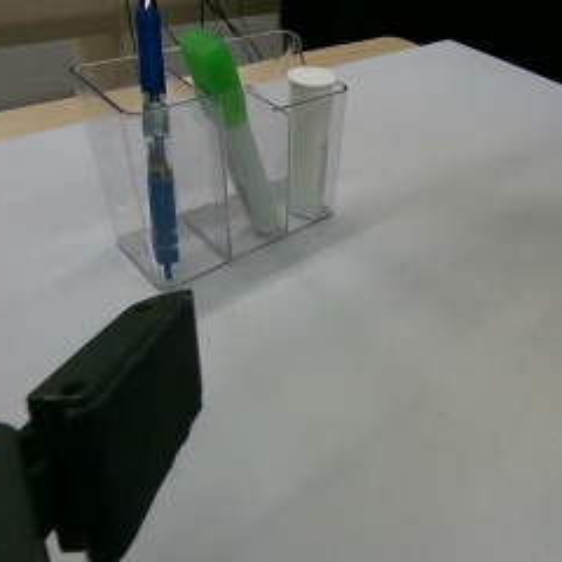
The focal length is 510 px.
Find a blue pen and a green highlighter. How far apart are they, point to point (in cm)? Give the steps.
Blue pen: at (155, 111), depth ≈ 21.1 cm
Green highlighter: at (207, 52), depth ≈ 22.4 cm
Gap in the image plane ≈ 3.5 cm
Depth gap = 22.4 − 21.1 = 1.3 cm
Distance = √(gap in the image plane² + depth gap²) = √(3.5² + 1.3²) = 3.7 cm
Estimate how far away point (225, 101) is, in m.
0.232
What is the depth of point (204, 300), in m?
0.274
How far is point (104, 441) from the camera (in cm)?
6.5
